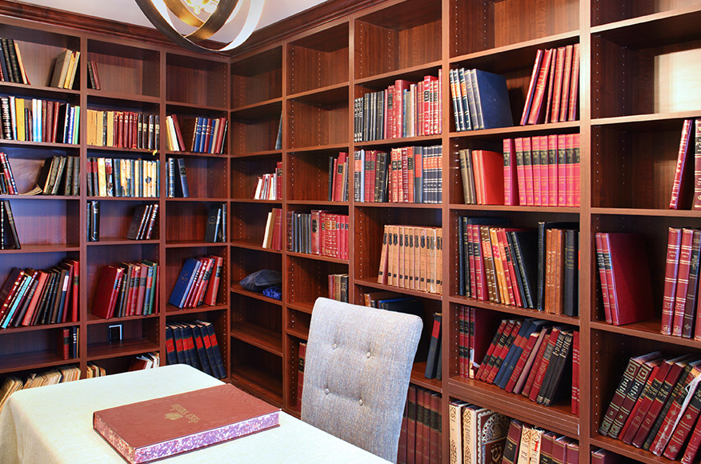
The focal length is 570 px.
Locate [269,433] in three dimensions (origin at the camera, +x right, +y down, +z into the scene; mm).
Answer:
(-205, 508, 1453)

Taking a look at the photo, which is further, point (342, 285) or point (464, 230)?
point (342, 285)

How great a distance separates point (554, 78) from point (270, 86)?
2.22 meters

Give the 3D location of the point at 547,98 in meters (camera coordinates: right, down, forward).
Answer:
(0.75, -0.51, 2.19)

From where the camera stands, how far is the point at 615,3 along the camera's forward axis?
208 centimetres

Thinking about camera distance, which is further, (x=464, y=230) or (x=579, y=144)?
(x=464, y=230)

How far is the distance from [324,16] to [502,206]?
60.1 inches

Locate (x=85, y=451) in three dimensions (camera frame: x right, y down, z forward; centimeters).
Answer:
(-62, 51, 134)

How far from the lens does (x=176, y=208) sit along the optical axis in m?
4.00

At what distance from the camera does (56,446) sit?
137 centimetres

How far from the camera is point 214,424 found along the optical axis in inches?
55.2

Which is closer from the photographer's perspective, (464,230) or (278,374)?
(464,230)

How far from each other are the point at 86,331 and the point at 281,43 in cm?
207

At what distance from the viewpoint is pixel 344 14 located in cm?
299

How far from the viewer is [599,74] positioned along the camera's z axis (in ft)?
6.61

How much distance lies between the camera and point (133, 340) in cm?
383

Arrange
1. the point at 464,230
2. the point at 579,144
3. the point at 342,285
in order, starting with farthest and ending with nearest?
the point at 342,285 → the point at 464,230 → the point at 579,144

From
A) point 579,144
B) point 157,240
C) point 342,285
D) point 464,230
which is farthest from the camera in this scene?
point 157,240

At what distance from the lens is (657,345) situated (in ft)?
6.95

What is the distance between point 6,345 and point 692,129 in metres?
3.67

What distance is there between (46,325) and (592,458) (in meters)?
2.91

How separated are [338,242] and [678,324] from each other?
1690 millimetres

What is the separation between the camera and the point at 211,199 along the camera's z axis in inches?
152
